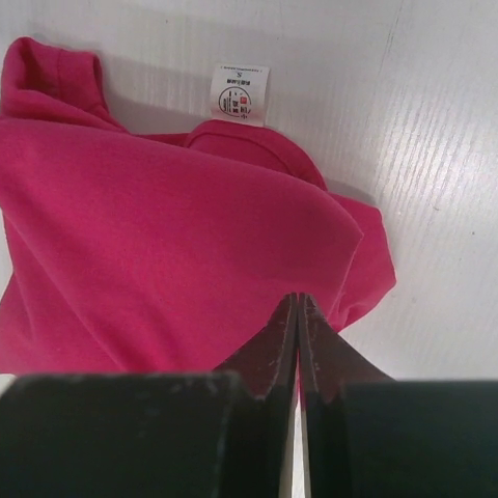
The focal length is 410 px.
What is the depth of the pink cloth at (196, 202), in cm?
17.4
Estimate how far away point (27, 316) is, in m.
0.197
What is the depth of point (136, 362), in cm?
19.7
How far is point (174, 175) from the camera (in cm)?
15.1
